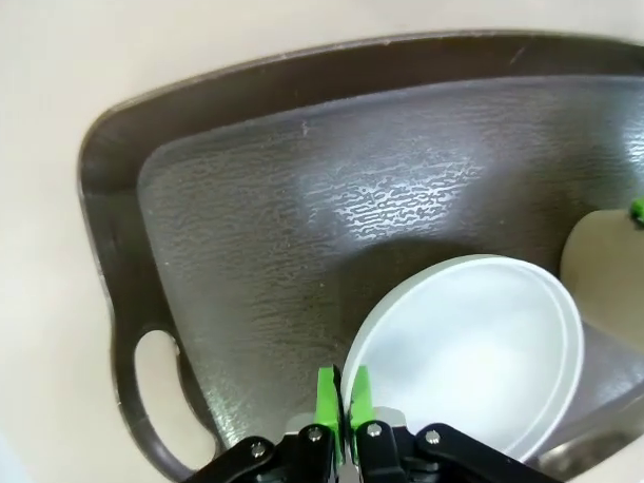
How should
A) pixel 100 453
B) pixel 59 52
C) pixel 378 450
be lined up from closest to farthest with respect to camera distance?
pixel 378 450 < pixel 59 52 < pixel 100 453

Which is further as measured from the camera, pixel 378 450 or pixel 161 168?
pixel 161 168

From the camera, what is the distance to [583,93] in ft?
0.603

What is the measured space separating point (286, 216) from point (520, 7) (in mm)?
181

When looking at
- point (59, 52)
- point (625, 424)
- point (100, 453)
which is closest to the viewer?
point (59, 52)

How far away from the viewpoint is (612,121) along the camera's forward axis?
18.8cm

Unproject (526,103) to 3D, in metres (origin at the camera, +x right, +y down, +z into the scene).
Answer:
(0.110, -0.075, 0.178)

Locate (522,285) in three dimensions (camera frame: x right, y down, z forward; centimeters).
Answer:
(8.7, 1.8, 15.0)

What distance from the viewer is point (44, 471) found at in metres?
0.171

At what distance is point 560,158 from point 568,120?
0.081 ft

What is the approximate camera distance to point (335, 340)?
0.603 feet

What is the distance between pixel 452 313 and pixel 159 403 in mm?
152

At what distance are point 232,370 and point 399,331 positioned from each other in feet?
0.278

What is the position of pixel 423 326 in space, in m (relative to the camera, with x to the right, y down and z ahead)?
(0.043, 0.036, 0.156)

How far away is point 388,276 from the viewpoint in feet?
0.599

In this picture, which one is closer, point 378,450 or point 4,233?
point 378,450

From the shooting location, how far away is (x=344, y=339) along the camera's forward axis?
184mm

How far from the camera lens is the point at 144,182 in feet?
0.512

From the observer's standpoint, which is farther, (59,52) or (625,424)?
(625,424)

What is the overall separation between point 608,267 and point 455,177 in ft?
0.295

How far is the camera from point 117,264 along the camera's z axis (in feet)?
0.527

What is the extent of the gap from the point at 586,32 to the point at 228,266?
0.265m

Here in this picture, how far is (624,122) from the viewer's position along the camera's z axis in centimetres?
18.8
